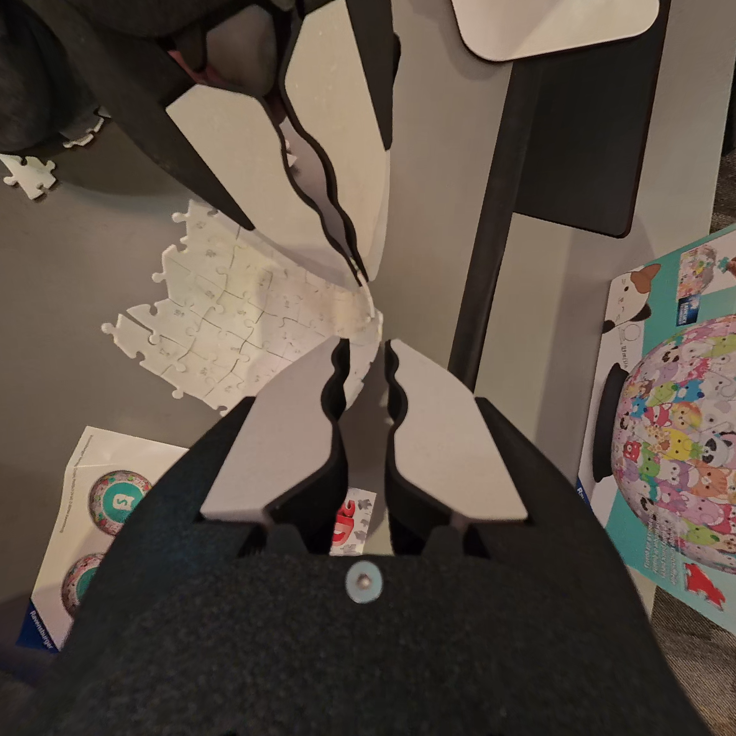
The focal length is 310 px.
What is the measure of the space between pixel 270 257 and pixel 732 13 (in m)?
0.441

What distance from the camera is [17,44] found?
179 millimetres

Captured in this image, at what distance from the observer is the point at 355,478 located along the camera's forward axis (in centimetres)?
22.2

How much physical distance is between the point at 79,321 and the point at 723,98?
538mm

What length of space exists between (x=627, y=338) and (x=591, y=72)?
0.741 feet

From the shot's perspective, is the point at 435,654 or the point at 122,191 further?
the point at 122,191

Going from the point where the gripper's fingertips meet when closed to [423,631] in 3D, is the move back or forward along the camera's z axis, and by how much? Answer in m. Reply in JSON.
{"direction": "back", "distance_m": 0.099}

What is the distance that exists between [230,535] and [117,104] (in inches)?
4.82

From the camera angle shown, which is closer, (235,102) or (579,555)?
(579,555)

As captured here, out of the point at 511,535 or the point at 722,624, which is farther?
the point at 722,624

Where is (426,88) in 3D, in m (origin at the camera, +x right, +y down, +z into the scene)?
(0.047, -0.224, 0.248)

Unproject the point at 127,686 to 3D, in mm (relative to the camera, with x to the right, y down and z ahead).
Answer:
(-30, 40, 39)

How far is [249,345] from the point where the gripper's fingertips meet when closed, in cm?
10.0

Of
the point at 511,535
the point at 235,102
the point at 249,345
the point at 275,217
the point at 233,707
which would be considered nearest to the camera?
the point at 233,707

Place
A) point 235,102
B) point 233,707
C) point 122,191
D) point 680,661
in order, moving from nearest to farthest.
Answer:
point 233,707, point 235,102, point 122,191, point 680,661

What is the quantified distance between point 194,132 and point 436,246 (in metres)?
0.178

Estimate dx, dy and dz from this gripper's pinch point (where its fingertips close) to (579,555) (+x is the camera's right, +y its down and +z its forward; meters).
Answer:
(0.040, 0.045, -0.086)

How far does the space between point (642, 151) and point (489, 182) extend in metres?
0.129

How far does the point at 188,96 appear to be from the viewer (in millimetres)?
93

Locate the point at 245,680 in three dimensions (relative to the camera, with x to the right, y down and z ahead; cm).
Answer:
(-1.6, 4.0, 4.0)

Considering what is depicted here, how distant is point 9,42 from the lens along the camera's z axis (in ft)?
0.579

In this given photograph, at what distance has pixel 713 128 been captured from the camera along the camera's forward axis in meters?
0.253

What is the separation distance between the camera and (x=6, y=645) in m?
0.205

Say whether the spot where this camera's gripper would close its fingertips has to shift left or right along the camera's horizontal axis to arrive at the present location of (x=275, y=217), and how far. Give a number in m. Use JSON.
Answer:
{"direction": "left", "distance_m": 0.035}

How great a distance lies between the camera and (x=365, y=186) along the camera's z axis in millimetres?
122

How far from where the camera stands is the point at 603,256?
0.242 meters

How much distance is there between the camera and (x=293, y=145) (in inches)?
9.48
